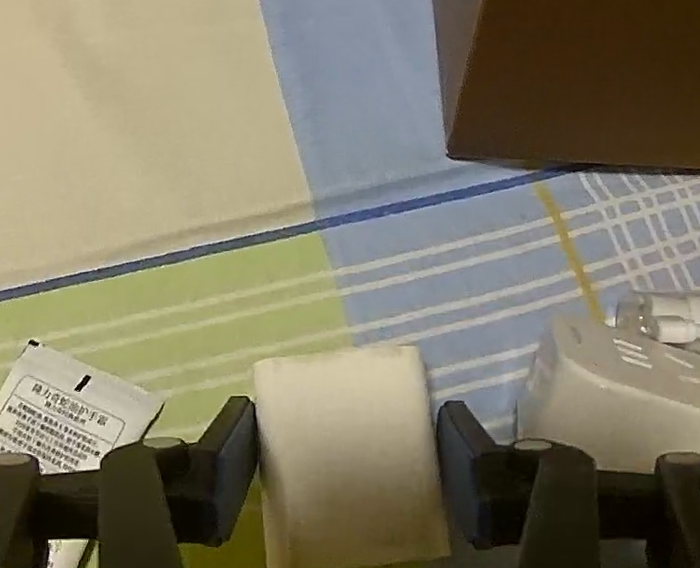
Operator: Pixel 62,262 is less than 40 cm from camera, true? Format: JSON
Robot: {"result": true}
